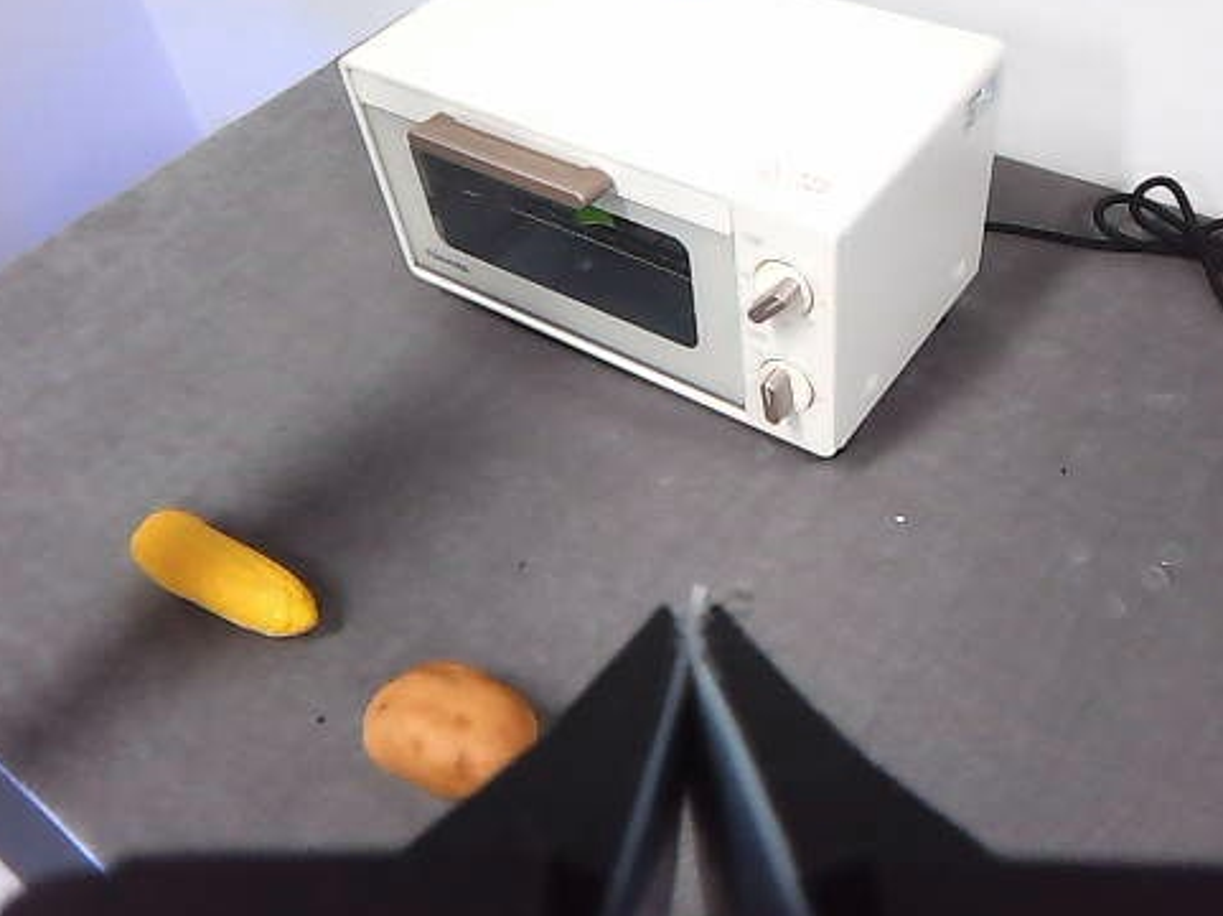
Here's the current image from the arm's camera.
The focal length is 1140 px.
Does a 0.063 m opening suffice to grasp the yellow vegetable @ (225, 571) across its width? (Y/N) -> Y
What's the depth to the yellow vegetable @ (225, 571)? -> The depth is 66.0 cm.
